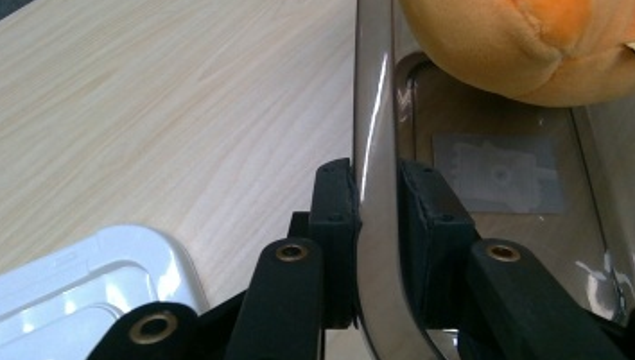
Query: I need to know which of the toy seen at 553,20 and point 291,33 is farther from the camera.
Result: Point 291,33 sits farther back.
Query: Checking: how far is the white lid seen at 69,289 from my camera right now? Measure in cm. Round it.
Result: Looks like 21 centimeters.
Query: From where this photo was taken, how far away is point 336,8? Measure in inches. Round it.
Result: 12 inches, roughly.
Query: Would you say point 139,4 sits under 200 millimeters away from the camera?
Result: No.
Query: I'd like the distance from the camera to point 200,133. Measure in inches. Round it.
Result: The camera is 10 inches from point 200,133.
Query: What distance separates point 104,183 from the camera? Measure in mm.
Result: Depth: 245 millimeters.
